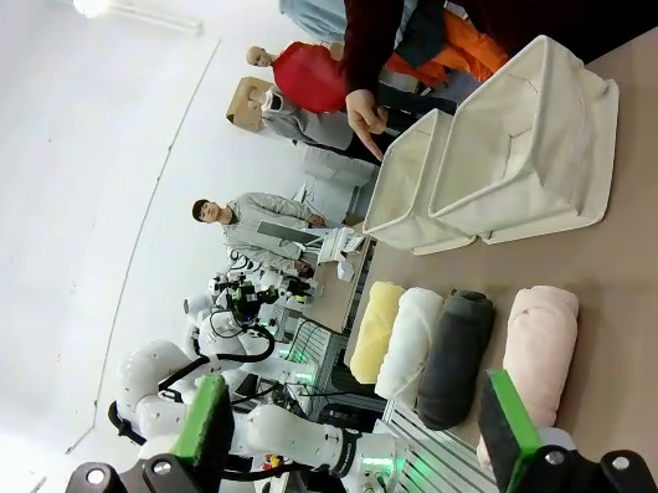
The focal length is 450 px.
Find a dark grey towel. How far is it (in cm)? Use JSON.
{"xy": [464, 327], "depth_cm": 62.9}
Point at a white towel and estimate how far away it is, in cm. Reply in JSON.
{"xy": [401, 370], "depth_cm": 77.1}
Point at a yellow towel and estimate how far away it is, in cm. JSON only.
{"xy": [384, 293], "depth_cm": 98.3}
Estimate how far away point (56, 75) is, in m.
3.82
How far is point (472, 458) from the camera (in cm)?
81.1
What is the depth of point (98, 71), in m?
3.98
